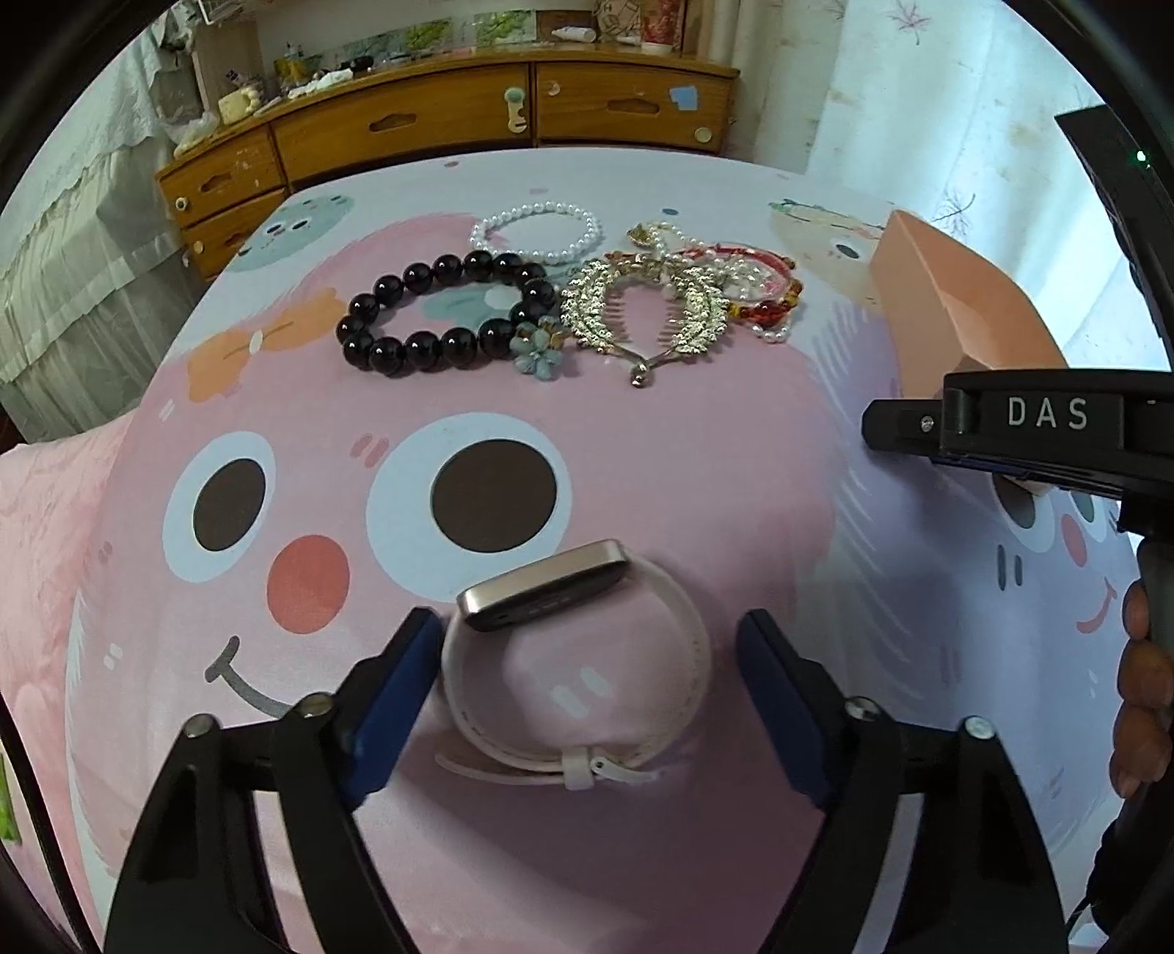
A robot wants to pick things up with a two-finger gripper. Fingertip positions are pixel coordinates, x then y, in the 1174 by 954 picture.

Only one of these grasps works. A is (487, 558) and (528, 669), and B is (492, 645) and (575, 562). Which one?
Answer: A

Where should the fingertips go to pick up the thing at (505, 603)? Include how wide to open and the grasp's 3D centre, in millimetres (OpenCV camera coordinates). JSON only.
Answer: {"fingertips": [[511, 553], [561, 657]], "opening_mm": 33, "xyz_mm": [-14, 29, 120]}

